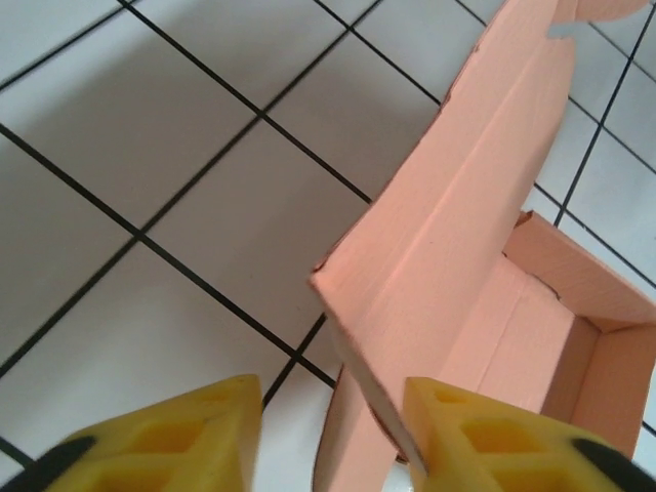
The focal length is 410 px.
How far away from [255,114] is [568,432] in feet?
0.727

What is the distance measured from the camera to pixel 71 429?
17.2cm

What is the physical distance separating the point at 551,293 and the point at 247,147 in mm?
217

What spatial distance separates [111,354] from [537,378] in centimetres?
23.9

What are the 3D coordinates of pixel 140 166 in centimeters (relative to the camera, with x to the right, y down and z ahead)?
(-9.7, -4.3, 21.2)

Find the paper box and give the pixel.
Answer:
[461,236]

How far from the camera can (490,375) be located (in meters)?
0.238

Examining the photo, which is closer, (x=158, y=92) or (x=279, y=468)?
(x=279, y=468)

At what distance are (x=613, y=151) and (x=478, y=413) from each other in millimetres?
346

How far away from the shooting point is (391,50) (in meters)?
0.287

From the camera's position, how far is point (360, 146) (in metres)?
0.256

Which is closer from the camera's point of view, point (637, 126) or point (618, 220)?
point (618, 220)

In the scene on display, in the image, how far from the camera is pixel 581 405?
0.810 ft

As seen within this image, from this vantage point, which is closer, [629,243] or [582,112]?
[629,243]

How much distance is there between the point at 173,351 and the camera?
19.2 centimetres

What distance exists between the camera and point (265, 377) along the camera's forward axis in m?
0.201

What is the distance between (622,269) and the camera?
294 mm

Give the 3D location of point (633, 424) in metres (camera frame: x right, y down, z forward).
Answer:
(0.170, 0.098, 0.222)
